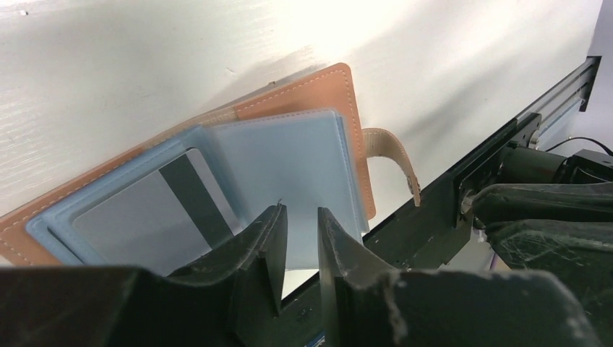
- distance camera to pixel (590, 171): 0.29 m
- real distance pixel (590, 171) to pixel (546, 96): 0.17 m
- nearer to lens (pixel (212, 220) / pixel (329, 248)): pixel (329, 248)
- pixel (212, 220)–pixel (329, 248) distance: 0.08 m
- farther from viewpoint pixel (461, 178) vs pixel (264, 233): pixel (461, 178)
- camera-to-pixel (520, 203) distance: 0.12 m
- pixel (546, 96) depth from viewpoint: 0.42 m
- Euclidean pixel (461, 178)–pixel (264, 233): 0.28 m
